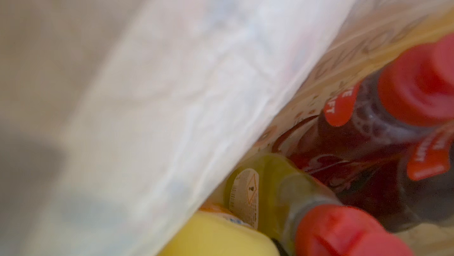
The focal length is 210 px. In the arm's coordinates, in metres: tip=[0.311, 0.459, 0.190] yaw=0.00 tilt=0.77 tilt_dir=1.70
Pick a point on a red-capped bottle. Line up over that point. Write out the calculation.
Red-capped bottle: pixel (432, 85)
Spot straight below the gripper: (207, 252)
Error right in the picture ≈ 0.091 m
Error up in the picture ≈ 0.062 m
Picture right, in the arm's axes = (cos(yaw), sin(yaw)) = (cos(0.00), sin(0.00)) = (1.000, 0.000)
Picture up, in the arm's axes = (-sin(yaw), cos(yaw)) = (0.000, 1.000)
Move = error right · picture right + error up · picture up = 0.091 · (1.000, 0.000) + 0.062 · (0.000, 1.000) = (0.091, 0.062) m
Target = tip + move = (0.311, 0.459) + (0.091, 0.062) = (0.402, 0.521) m
Distance to move = √(0.091² + 0.062²) = 0.110 m
Lined up to begin with (within 0.02 m)? 0.110 ≥ 0.02, so no
